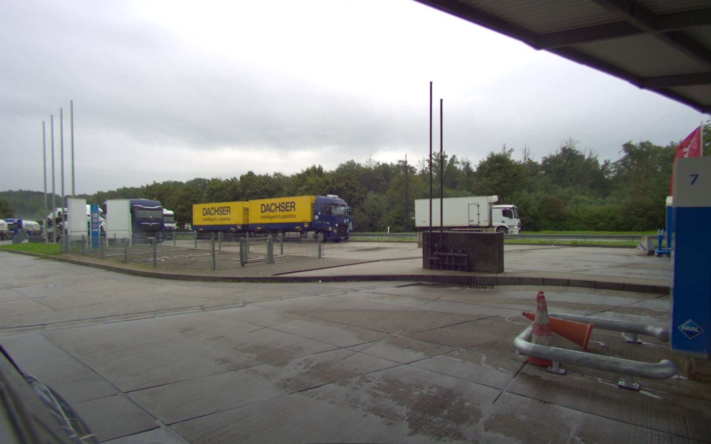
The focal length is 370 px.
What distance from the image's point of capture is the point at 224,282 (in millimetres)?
9834

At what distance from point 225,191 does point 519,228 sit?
156 ft

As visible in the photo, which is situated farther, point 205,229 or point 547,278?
point 205,229

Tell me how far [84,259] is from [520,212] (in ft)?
127

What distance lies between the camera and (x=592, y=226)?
38.8 m

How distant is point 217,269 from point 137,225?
70.8 ft

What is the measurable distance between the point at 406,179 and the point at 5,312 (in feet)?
148

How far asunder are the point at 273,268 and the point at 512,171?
3768 cm

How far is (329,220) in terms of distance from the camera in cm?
3059

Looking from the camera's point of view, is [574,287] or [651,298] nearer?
[651,298]

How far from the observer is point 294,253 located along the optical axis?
15.7m

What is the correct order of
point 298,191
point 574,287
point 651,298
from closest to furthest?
point 651,298
point 574,287
point 298,191

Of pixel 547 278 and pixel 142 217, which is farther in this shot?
pixel 142 217

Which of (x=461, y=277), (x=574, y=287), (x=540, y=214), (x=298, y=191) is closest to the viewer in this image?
(x=574, y=287)

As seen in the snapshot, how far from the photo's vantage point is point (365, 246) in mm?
25678

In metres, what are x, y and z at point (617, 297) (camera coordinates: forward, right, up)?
(7.15, 5.18, -1.44)

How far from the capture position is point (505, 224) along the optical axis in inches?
1365

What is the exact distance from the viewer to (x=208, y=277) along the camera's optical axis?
10.1 metres

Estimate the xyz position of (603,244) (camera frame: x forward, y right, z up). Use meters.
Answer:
(21.95, 15.05, -1.36)

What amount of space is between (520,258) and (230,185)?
56807 millimetres

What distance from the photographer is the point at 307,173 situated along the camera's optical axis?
188 ft

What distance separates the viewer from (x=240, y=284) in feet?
31.5

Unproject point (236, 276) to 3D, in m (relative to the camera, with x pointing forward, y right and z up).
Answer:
(9.97, -3.07, -1.47)
